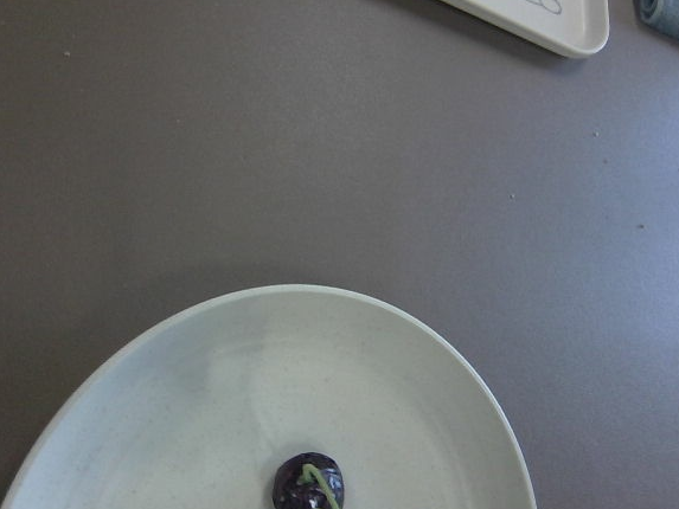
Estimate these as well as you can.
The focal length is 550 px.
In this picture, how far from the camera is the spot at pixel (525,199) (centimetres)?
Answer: The z-distance from the camera to the spot at pixel (525,199) is 30.7 centimetres.
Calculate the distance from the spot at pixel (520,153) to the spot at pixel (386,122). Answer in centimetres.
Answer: distance from the spot at pixel (520,153) to the spot at pixel (386,122) is roughly 8.7 centimetres
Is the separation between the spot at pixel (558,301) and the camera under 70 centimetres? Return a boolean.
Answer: true
